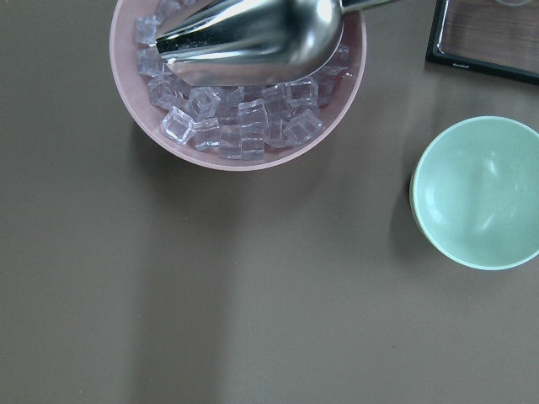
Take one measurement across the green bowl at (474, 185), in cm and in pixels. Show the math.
Actual size ~ 13.1 cm
Edges: (474, 118), (474, 268)
Size in the image = 268 - 118 = 150 px
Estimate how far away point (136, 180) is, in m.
0.393
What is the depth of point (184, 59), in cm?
30.7
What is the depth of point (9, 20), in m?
0.399
